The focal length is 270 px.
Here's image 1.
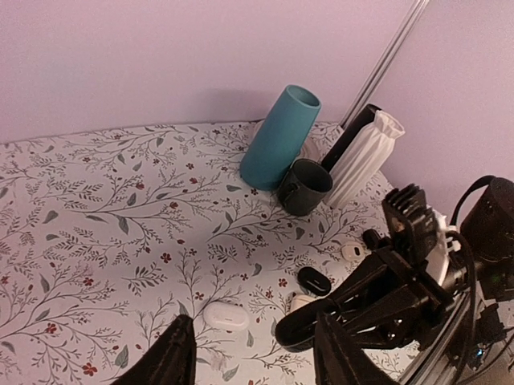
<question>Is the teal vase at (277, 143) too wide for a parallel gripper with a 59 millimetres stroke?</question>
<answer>yes</answer>
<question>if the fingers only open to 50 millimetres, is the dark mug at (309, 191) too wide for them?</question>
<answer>yes</answer>
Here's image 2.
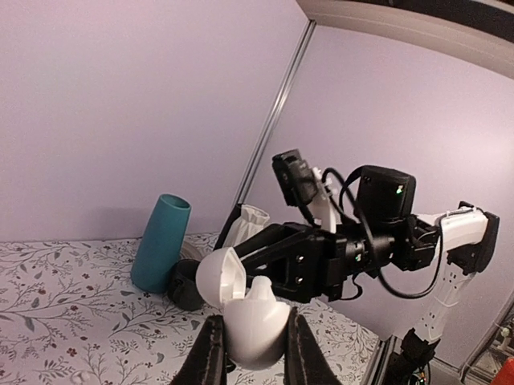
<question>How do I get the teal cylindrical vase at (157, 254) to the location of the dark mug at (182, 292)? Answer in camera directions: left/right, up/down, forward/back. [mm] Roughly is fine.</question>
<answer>51 millimetres to the right, 78 millimetres down and 4 millimetres back</answer>
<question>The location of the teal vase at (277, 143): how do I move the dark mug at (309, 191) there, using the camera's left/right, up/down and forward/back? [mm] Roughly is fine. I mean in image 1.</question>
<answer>60 millimetres to the left, 87 millimetres up and 9 millimetres back</answer>
